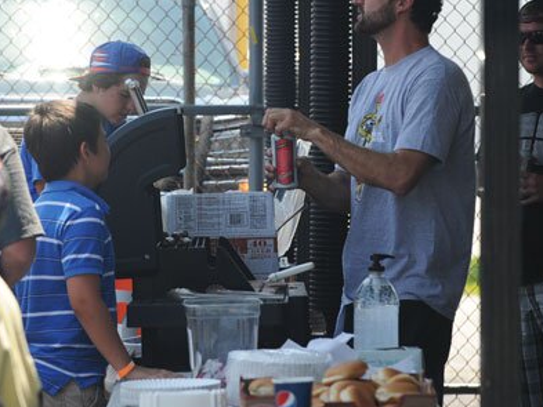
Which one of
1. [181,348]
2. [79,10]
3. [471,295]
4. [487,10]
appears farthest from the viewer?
[471,295]

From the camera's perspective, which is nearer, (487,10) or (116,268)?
(487,10)

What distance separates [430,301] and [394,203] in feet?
1.24

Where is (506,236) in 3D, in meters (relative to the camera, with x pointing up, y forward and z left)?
(-0.07, 5.62, -0.46)

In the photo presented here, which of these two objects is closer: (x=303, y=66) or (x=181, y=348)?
(x=181, y=348)

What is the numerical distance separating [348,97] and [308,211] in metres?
1.25

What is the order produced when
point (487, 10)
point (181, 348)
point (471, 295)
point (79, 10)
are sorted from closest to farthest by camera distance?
point (487, 10) → point (181, 348) → point (79, 10) → point (471, 295)

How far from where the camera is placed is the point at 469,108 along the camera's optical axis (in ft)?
30.8

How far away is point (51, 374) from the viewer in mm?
8396

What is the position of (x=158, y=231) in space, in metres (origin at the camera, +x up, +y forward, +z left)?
(-0.09, 9.42, 0.38)

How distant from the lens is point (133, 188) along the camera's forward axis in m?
9.58

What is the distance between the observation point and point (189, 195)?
10.2m

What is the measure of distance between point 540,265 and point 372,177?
238cm

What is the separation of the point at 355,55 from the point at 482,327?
6078mm

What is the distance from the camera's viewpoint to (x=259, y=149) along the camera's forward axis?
12157mm

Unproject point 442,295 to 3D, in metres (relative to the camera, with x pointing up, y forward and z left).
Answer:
(-0.29, 9.03, -0.54)

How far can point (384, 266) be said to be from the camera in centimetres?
893

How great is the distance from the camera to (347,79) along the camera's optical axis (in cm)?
1150

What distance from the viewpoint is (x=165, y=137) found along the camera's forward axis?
959 centimetres

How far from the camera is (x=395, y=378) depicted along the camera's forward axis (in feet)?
21.1

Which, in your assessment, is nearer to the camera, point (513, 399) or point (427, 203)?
point (513, 399)

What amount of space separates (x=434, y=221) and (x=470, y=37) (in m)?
9.98

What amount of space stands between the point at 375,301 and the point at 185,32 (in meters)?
6.99
